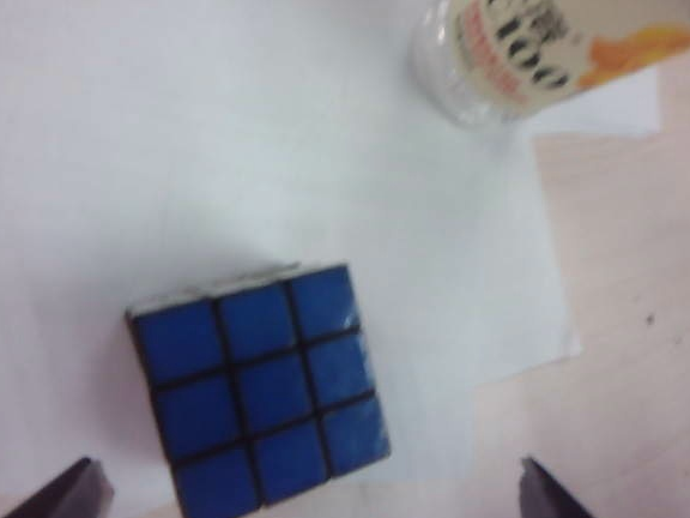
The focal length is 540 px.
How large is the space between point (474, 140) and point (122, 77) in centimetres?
14.1

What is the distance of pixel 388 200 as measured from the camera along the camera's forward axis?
219mm

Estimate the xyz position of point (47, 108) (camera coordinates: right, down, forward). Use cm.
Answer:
(-9.3, -4.7, 17.4)

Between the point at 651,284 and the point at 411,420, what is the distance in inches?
5.90

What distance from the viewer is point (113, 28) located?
0.595 feet

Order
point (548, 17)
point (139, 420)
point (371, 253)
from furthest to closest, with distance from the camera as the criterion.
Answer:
point (371, 253), point (139, 420), point (548, 17)

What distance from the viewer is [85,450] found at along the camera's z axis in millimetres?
176

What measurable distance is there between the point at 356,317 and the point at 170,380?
0.050m

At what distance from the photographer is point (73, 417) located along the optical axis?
175 mm

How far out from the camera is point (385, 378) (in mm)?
217

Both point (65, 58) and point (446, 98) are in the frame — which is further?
point (446, 98)

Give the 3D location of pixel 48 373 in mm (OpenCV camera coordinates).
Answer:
(-92, 35, 173)

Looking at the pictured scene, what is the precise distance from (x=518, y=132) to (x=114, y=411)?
0.198 metres

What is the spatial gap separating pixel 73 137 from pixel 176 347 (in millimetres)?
87

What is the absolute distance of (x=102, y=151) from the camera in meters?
0.179

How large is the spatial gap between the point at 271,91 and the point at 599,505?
239 mm

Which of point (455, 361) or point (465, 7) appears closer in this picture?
point (465, 7)

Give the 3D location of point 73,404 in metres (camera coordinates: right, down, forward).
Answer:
(-0.085, 0.046, 0.175)

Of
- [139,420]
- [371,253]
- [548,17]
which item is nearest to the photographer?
[548,17]

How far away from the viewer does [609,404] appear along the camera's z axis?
26.3cm

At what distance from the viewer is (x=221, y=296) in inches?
5.41

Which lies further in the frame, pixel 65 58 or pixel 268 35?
pixel 268 35

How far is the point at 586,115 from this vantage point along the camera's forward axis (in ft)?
0.856
